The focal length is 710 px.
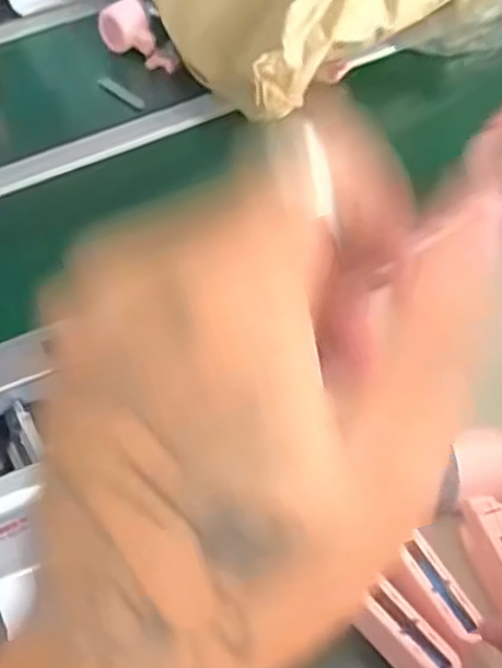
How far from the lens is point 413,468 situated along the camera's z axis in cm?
14.0

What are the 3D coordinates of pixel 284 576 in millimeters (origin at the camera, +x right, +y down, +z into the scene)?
(7, 47, 135)

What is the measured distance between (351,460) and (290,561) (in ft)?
0.074

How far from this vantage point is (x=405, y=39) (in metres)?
0.999

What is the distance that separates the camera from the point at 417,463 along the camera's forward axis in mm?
140

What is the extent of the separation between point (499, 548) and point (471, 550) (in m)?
0.031

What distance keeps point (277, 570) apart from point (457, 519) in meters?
0.424

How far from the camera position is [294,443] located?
134mm

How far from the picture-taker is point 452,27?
1064 mm

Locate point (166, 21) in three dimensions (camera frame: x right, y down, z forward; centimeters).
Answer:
(-11.7, -41.2, 99.1)

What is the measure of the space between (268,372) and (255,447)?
0.56 inches

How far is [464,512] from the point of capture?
1.684ft

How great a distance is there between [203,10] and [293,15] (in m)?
0.134

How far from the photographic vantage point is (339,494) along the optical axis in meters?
0.135

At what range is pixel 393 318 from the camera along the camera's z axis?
0.160 meters

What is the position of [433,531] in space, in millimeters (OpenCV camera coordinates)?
(133, 147, 529)

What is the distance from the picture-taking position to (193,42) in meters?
0.935
